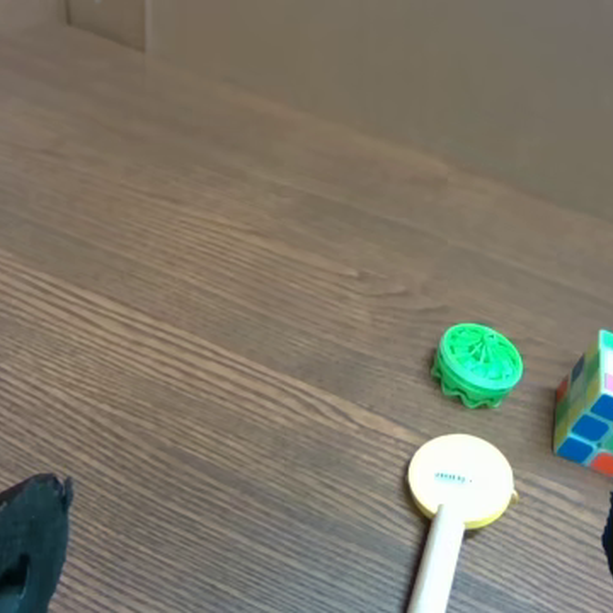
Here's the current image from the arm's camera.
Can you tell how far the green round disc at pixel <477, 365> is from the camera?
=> The camera is 32.9 centimeters from the green round disc at pixel <477, 365>.
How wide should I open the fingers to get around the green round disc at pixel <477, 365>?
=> Something like 4.9 centimeters.
